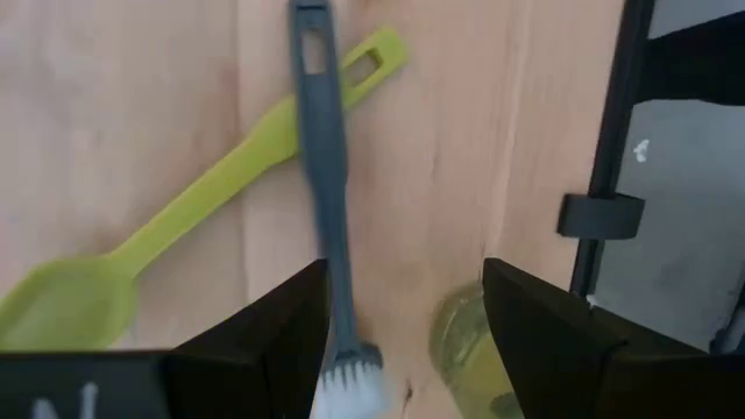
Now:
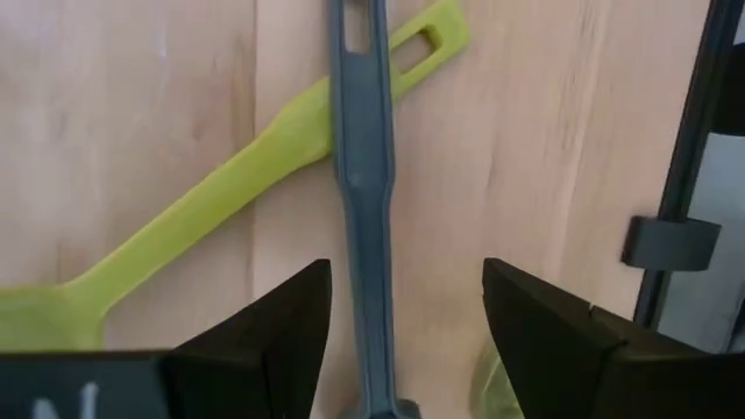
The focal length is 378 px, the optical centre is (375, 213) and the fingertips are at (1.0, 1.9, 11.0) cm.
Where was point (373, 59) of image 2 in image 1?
[327, 79]
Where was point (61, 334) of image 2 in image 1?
[103, 290]
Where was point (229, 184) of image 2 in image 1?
[223, 177]
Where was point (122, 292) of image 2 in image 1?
[148, 258]
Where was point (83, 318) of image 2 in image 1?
[120, 278]
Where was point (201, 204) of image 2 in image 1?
[203, 192]
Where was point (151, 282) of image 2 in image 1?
[169, 250]
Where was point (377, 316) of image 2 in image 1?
[339, 276]
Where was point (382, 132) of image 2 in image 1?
[338, 135]
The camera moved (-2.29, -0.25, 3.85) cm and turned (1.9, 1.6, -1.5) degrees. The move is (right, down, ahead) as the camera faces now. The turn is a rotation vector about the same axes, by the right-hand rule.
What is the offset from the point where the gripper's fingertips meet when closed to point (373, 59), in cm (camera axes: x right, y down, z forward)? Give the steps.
Same point in image 1: (327, 79)
Lens distortion: small
Corrected for the turn = (327, 79) rotated by (-1.9, -1.6, 1.5) degrees = (320, 91)
Disparity in x = 320 - 373 = -53 px
Pixels from centre = 320 - 375 = -55 px
Depth = (focal length * move right - pixels from centre * move ahead) / disparity = (378 * (-2.29) - (-55) * 3.85) / (-53) = (-865.62 - (-211.75)) / (-53) = -653.87 / (-53) = 12.3 cm
Right of the camera = (x - centre x) * depth / focal length = (373 - 375) * 12.3 / 378 = -0.1 cm
Down from the camera = (y - centre y) * depth / focal length = (59 - 213) * 12.3 / 378 = -5.0 cm
Offset = (right, down, depth) - fingertips = (-0.1, -5.0, 12.3) - (1.0, 1.9, 11.0) = (-1.1, -6.9, 1.3) cm
Between the fingers? no
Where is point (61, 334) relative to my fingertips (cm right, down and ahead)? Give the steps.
Same point in image 1: (103, 290)
Lens distortion: small
Corrected for the turn = (103, 290) rotated by (-1.9, -1.6, 1.5) degrees = (82, 297)
Disparity in y = 297 - 334 = -37 px
Pixels from centre = 297 - 213 = 84 px
Depth = (focal length * move down - pixels from centre * move ahead) / disparity = (378 * (-0.25) - 84 * 3.85) / (-37) = (-94.5 - 323.4) / (-37) = -417.9 / (-37) = 11.3 cm
Right of the camera = (x - centre x) * depth / focal length = (61 - 375) * 11.3 / 378 = -9.4 cm
Down from the camera = (y - centre y) * depth / focal length = (334 - 213) * 11.3 / 378 = 3.6 cm
Offset = (right, down, depth) - fingertips = (-9.4, 3.6, 11.3) - (1.0, 1.9, 11.0) = (-10.4, 1.7, 0.3) cm
Between the fingers? no
